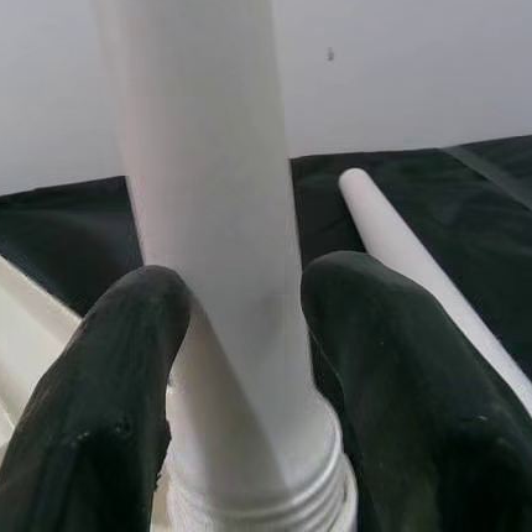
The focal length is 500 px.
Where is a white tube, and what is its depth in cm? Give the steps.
Location: (256, 463)
Endpoints: (141, 244), (294, 220)
Apparent size = sqrt((294 - 141)^2 + (244 - 220)^2) = 155 px
Physical size: about 3.3 cm
Depth = focal length * physical size / apparent size = 500 * 3.3 / 155 = 10.6 cm
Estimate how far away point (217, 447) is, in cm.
11.1
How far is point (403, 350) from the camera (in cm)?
6.4
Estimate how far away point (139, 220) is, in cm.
10.9
